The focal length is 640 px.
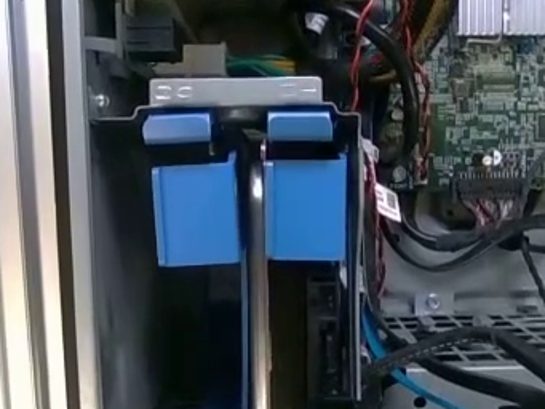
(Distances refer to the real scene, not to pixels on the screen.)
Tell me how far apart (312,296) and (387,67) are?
0.381 ft

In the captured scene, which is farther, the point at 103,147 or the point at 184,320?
the point at 184,320

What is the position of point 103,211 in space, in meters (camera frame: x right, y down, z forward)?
(-0.044, 0.002, 0.165)

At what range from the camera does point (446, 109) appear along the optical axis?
301 mm

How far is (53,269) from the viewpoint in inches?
12.81

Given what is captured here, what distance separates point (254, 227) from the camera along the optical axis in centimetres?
17.3

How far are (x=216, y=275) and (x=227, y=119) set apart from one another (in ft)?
0.531

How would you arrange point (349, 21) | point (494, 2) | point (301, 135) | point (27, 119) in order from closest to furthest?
point (301, 135) < point (349, 21) < point (494, 2) < point (27, 119)

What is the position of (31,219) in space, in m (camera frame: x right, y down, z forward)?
(-0.123, 0.008, 0.325)

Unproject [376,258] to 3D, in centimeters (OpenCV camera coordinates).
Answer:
(4.0, 2.1, 24.3)

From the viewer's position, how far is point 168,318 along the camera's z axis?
0.264 m

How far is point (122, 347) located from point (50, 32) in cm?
9.3

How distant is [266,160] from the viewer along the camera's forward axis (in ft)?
0.552

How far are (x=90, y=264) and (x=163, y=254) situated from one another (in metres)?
0.019

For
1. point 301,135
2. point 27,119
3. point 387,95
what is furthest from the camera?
point 27,119

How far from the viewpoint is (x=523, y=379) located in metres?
0.220

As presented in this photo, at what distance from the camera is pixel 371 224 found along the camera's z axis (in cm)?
24.0

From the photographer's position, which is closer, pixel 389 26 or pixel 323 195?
pixel 323 195

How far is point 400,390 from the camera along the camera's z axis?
8.40 inches

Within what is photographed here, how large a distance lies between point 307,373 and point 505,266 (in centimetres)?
17.6

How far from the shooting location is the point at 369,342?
210 mm

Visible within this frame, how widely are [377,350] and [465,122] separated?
0.137 m

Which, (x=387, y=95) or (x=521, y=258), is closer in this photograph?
(x=387, y=95)
